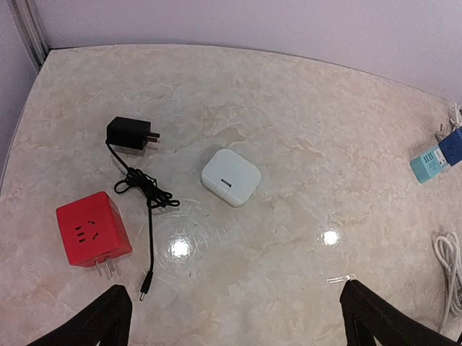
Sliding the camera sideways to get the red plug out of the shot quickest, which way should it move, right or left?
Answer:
right
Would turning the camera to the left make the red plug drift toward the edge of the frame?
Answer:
no
